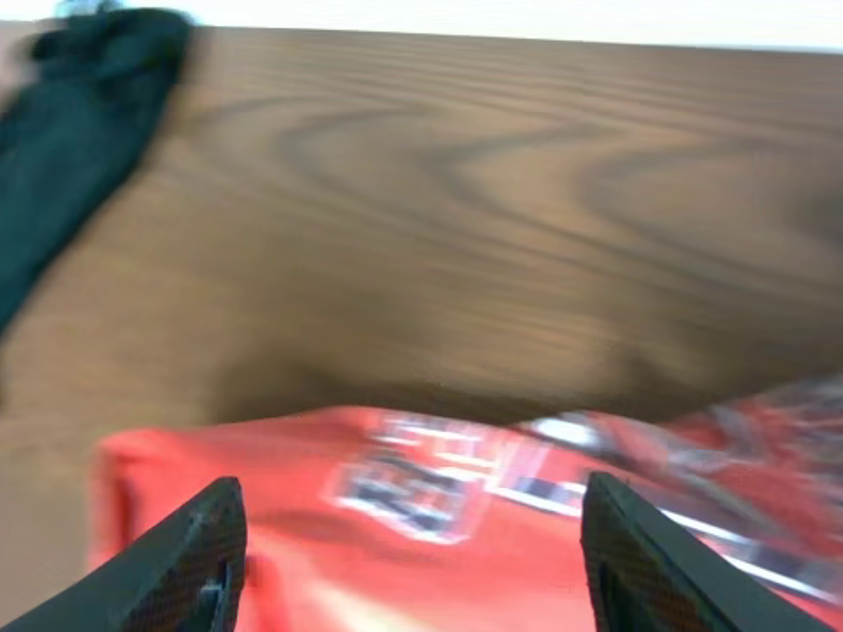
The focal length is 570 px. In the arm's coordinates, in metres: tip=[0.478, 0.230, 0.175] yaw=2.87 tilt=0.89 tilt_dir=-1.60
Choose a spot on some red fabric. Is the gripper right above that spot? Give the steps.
Red fabric: pixel (411, 508)
Where the gripper would land: (511, 550)
Error right in the picture ≈ -0.038 m
Error up in the picture ≈ 0.015 m
Picture right, in the arm's axes = (cos(yaw), sin(yaw)) = (cos(2.87), sin(2.87)) = (-0.963, 0.268)
Picture up, in the arm's axes = (-sin(yaw), cos(yaw)) = (-0.268, -0.963)
Move = error right * picture right + error up * picture up = -0.038 * (-0.963, 0.268) + 0.015 * (-0.268, -0.963) = (0.033, -0.025) m
Target = tip + move = (0.478, 0.230) + (0.033, -0.025) = (0.511, 0.205) m
Distance to move = sqrt(0.033^2 + (-0.025)^2) = 0.041 m
Lined up (within 0.02 m)? 0.041 >= 0.02, so no
